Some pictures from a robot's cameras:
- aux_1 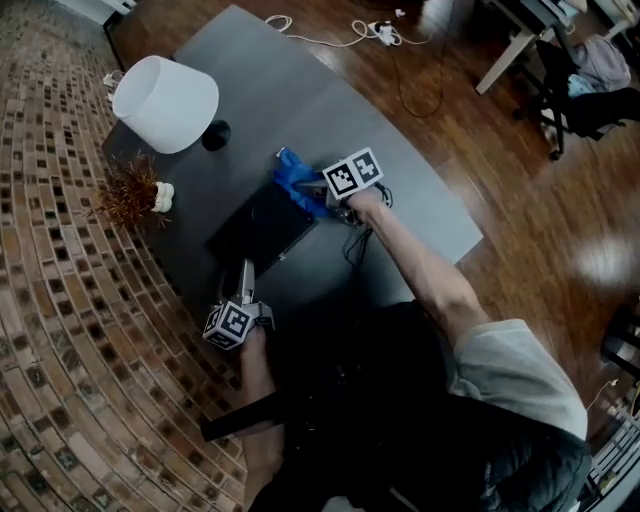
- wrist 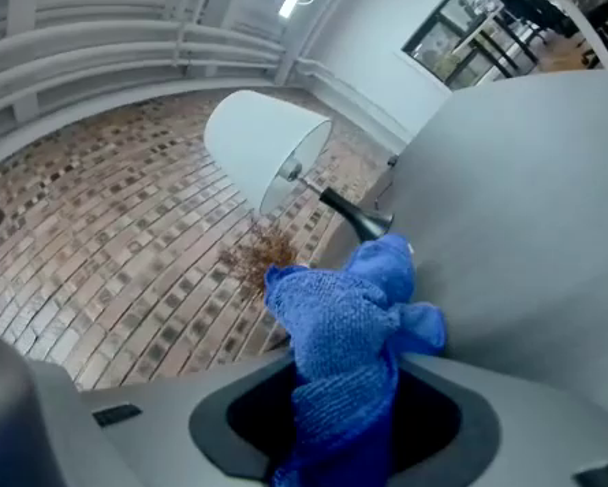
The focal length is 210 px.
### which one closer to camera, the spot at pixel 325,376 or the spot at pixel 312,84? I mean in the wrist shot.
The spot at pixel 325,376

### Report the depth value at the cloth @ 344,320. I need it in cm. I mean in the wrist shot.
Approximately 8.0 cm

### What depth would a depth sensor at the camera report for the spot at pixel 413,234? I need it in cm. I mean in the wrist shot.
Approximately 25.1 cm

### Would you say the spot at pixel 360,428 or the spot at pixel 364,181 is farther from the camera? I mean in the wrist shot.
The spot at pixel 364,181

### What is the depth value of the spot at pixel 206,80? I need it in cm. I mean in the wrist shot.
Approximately 179.2 cm

